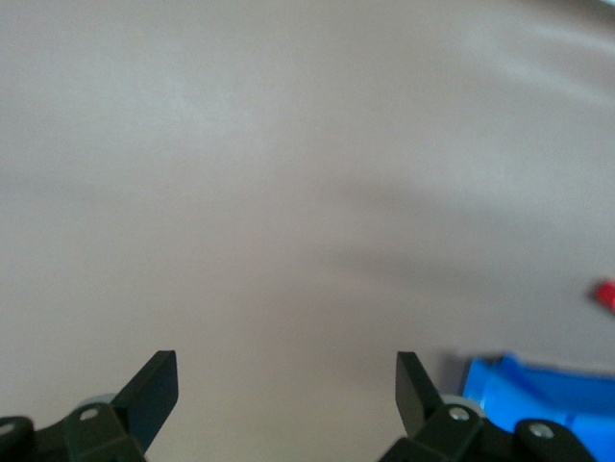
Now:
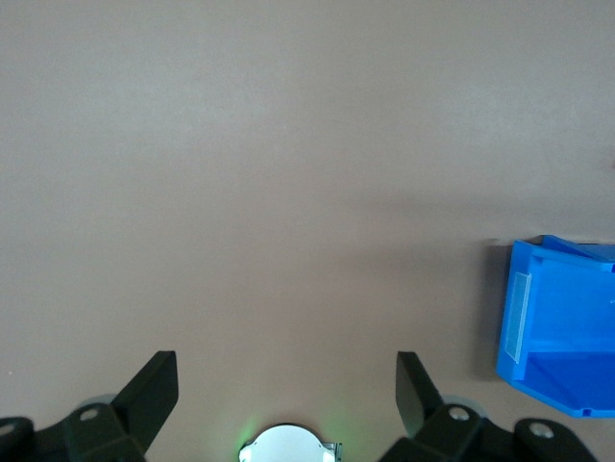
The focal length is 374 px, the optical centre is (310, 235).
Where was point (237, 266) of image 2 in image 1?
[182, 340]
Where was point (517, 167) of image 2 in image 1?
[488, 283]
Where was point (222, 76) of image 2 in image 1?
[193, 144]
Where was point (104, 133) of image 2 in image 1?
[54, 182]
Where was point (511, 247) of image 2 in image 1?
[471, 361]
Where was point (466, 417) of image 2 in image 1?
on the gripper
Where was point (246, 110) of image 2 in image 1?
[214, 183]
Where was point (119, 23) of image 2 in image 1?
[87, 71]
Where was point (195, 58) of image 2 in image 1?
[166, 120]
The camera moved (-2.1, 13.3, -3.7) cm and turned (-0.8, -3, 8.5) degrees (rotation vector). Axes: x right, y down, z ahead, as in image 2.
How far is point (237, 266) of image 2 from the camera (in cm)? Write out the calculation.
In image 1: (182, 340)
Lens distortion: small
Without the rotation = (182, 340) rotated by (0.8, 3, -8.5) degrees = (220, 349)
Shift in y = 349 - 266 = 83 px
Pixels from centre = 349 - 235 = 114 px
Depth = (focal length * move down - pixels from centre * move ahead) / shift = (374 * 13.3 - 114 * (-3.7)) / 83 = (4974.2 - (-421.8)) / 83 = 5396 / 83 = 65.0 cm
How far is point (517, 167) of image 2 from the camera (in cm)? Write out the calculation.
In image 1: (488, 283)
Lens distortion: small
Without the rotation = (488, 283) rotated by (0.8, 3, -8.5) degrees = (517, 250)
Shift in y = 250 - 167 = 83 px
Pixels from centre = 250 - 235 = 15 px
Depth = (focal length * move down - pixels from centre * move ahead) / shift = (374 * 13.3 - 15 * (-3.7)) / 83 = (4974.2 - (-55.5)) / 83 = 5029.7 / 83 = 60.6 cm
